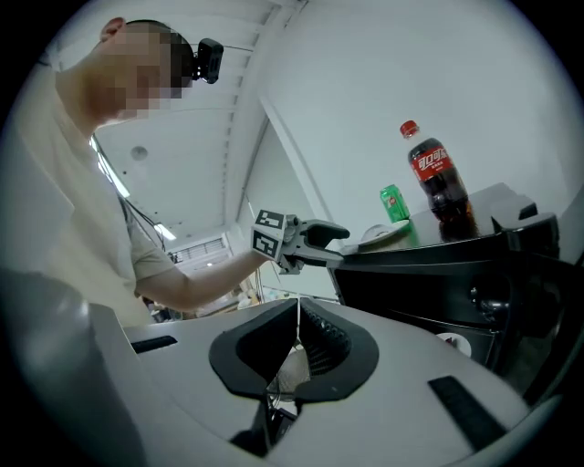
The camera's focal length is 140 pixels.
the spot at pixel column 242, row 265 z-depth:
0.31 meters.
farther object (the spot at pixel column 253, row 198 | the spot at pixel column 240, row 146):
The spot at pixel column 253, row 198.
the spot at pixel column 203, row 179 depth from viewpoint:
2.23 meters.
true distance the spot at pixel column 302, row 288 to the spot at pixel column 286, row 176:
1.37 meters.
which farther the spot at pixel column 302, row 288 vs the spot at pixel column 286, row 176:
The spot at pixel column 302, row 288.
